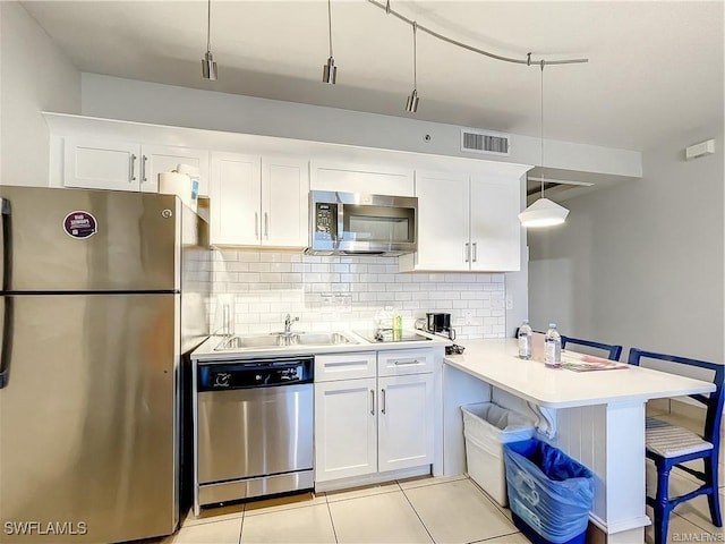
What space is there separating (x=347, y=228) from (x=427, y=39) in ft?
4.06

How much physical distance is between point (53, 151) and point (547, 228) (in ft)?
18.2

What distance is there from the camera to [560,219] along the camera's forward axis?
2014 mm

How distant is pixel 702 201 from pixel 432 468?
11.6 ft

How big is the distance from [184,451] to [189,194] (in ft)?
4.80

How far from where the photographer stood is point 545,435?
203 cm

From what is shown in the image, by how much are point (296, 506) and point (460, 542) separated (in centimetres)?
95

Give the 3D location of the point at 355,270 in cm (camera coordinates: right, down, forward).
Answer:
(-6, -1, 286)

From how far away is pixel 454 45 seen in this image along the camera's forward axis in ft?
6.89

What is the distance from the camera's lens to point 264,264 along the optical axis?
2682mm

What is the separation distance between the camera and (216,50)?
7.09ft

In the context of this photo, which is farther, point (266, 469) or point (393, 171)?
point (393, 171)

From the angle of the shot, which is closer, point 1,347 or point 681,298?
point 1,347

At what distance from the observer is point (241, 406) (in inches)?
79.7

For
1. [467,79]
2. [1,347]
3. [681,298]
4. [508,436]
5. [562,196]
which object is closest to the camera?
[1,347]

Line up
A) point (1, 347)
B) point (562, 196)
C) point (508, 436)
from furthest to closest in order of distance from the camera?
point (562, 196), point (508, 436), point (1, 347)

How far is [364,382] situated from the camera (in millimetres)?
2248

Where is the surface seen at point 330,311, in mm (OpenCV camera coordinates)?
(-260, 315, 2801)

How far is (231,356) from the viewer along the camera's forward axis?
6.59 ft

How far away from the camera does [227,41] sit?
2.08m

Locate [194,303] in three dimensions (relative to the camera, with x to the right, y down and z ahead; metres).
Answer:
(-1.00, 0.18, 2.06)

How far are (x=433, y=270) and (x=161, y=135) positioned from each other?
6.80 ft
